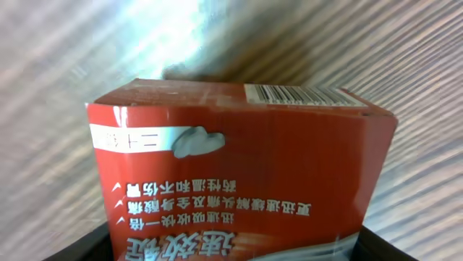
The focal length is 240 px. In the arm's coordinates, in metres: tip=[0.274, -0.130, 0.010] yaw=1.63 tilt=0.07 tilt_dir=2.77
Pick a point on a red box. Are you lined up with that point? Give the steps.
Red box: at (240, 164)
Spot straight below the gripper: (228, 187)
Gap right in the picture ≈ 0.001 m
Gap up in the picture ≈ 0.039 m
Picture right, in the arm's axes = (cos(yaw), sin(yaw)) = (cos(1.63), sin(1.63)) = (-0.059, 0.998)
Picture up, in the arm's axes = (-sin(yaw), cos(yaw)) = (-0.998, -0.059)
Move = gap right * picture right + gap up * picture up = 0.001 * (-0.059, 0.998) + 0.039 * (-0.998, -0.059) = (-0.039, -0.001) m
New position = tip + move = (0.274, -0.130) + (-0.039, -0.001) = (0.235, -0.131) m
Length of the move = sqrt((-0.039)^2 + (-0.001)^2) = 0.039 m
Lined up (within 0.02 m)? 0.039 >= 0.02, so no
